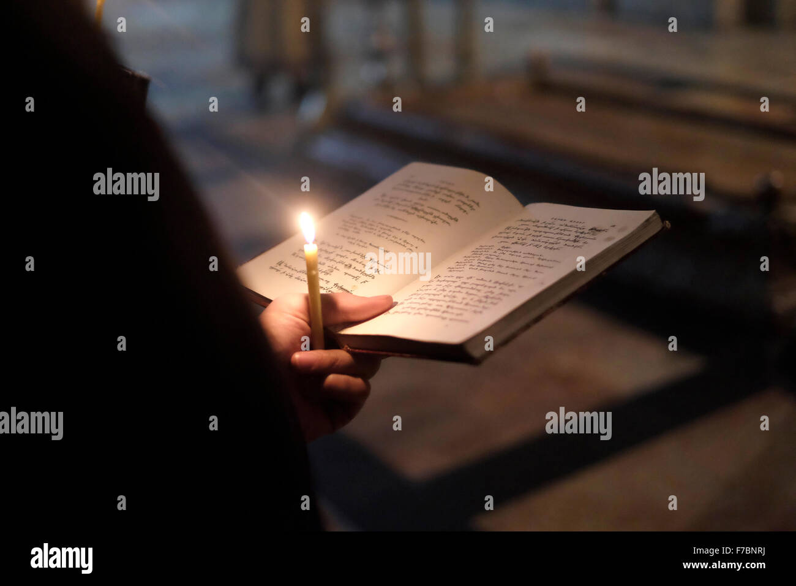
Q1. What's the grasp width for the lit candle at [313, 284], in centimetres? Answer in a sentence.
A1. A gripper closing on the lit candle at [313, 284] needs an opening of about 0.7 cm.

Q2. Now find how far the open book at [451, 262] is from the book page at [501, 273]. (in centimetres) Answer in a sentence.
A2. A straight line from the book page at [501, 273] to the open book at [451, 262] would be 6.3 cm long.

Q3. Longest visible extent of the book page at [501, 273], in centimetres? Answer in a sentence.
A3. The maximum extent of the book page at [501, 273] is roughly 22.0 cm.

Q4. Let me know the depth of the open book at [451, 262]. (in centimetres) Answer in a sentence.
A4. In this image, the depth of the open book at [451, 262] is roughly 79.7 cm.

